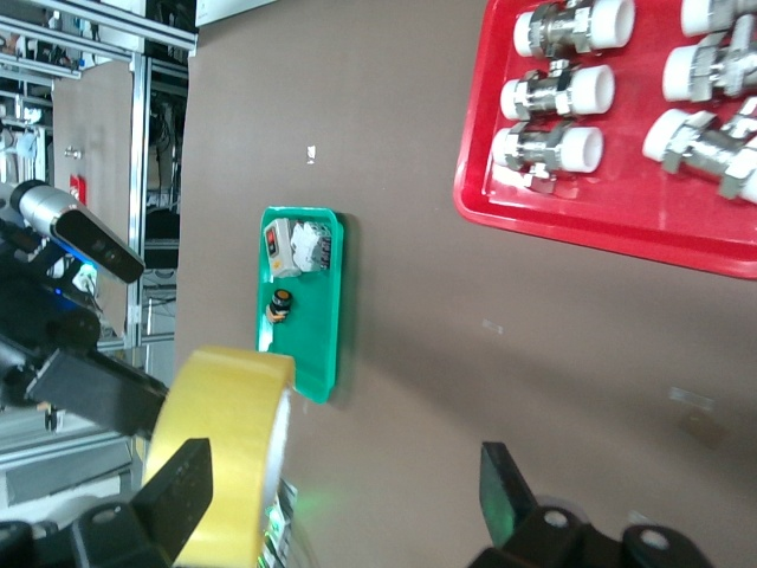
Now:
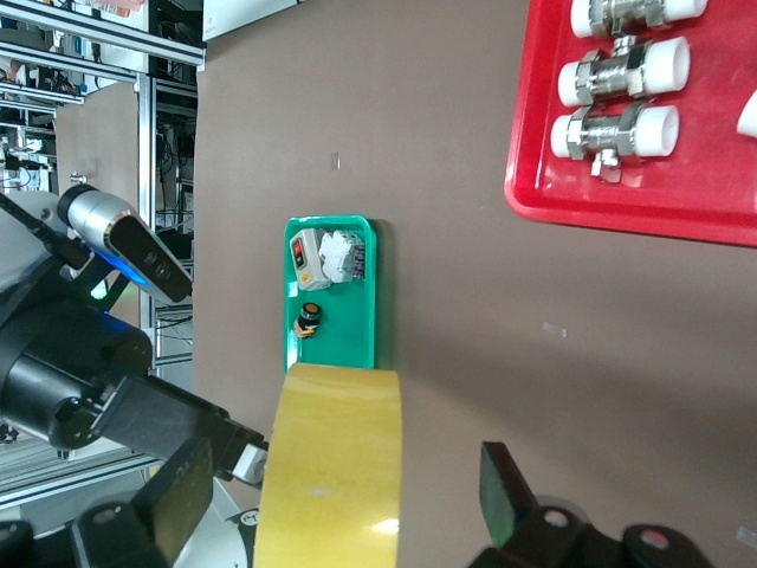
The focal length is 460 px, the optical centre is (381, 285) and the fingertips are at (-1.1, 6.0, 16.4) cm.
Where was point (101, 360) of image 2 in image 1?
[45, 334]
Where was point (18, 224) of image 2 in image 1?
out of view
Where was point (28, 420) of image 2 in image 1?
out of view
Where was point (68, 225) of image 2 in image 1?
[20, 214]
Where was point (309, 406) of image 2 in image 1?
[200, 377]
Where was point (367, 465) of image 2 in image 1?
[239, 434]
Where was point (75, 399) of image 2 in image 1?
[20, 366]
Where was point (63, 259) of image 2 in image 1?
[15, 245]
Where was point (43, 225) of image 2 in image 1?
out of view
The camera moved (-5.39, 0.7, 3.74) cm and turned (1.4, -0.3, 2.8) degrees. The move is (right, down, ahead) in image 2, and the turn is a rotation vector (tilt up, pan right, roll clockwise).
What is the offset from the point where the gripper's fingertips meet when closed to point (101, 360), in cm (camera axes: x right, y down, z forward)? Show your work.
Same point in image 1: (45, 334)
Lens distortion: small
Without the rotation = (45, 334) rotated by (-1.4, 0.3, -2.8) degrees = (51, 362)
Disparity in x = 51 - 101 = -50 px
Pixels from centre = 51 - 381 = -330 px
Depth = (focal length * move right - pixels from centre * move ahead) / disparity = (460 * (-5.39) - (-330) * 3.74) / (-50) = (-2479.4 - (-1234.2)) / (-50) = -1245.2 / (-50) = 24.9 cm
Right of the camera ≈ -15.3 cm
Down from the camera ≈ 4.1 cm
Offset = (right, down, depth) - fingertips = (-15.3, 4.1, 24.9) - (-1.1, 6.0, 16.4) = (-14.2, -1.9, 8.5) cm
If I closed now, would that point be between the fingertips? no
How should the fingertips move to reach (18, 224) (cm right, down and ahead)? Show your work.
Same point in image 1: out of view, so can't triangulate
Depth by eye ≈ 24.4 cm
Right of the camera ≈ -19.6 cm
Down from the camera ≈ -3.3 cm
Offset = (right, down, depth) - fingertips = (-19.6, -3.3, 24.4) - (-1.1, 6.0, 16.4) = (-18.5, -9.3, 8.0) cm
If I closed now, would that point be between the fingertips? no
